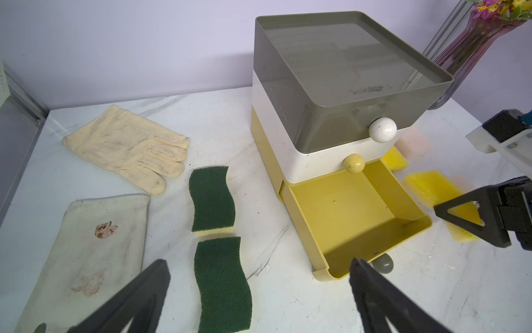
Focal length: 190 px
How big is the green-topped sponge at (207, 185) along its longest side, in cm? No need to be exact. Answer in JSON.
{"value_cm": 11}
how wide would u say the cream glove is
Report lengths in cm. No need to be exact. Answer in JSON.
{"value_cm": 14}
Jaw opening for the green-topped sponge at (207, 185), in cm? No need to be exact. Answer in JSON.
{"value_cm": 7}
